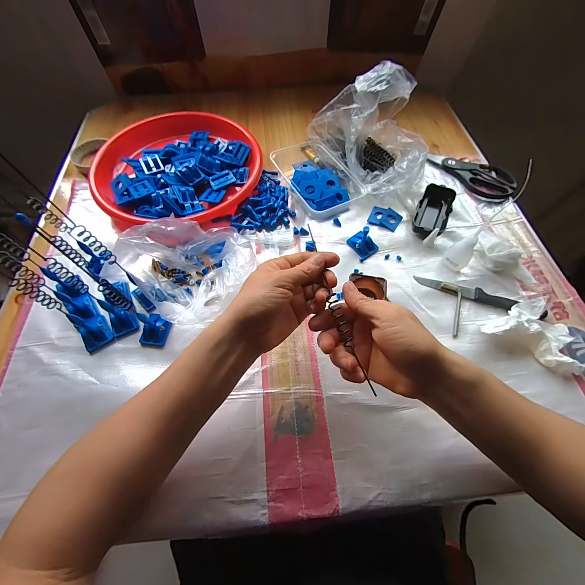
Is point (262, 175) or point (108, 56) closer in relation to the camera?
point (262, 175)

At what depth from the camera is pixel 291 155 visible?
56.0cm

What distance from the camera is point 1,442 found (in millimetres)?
311

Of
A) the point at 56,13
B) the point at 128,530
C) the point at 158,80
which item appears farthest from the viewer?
the point at 56,13

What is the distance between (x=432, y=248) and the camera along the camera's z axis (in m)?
0.445

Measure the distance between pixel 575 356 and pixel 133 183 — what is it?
0.734 metres

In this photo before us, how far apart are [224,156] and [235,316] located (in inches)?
15.61

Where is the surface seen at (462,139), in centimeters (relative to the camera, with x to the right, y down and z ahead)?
(37.2, -33.4, 58.7)

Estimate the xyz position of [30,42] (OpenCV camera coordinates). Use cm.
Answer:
(-79.3, -75.8, 81.4)

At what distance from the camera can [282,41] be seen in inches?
25.08

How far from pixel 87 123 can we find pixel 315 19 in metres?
0.562

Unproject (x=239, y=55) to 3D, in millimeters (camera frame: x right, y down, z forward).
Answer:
(-126, -568, 645)

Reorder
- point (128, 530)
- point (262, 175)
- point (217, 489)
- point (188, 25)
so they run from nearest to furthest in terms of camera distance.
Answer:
point (128, 530)
point (217, 489)
point (262, 175)
point (188, 25)

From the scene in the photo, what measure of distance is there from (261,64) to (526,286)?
75.2 cm

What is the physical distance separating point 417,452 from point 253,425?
0.623ft

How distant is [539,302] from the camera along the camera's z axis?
355 millimetres

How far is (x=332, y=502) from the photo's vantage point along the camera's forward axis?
0.926 ft

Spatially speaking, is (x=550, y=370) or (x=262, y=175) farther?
(x=262, y=175)

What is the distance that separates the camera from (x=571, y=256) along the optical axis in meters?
1.324

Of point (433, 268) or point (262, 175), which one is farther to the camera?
point (262, 175)

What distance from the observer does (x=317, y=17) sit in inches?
23.77

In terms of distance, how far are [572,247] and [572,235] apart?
0.077 metres

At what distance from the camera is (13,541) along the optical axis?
19.5 centimetres
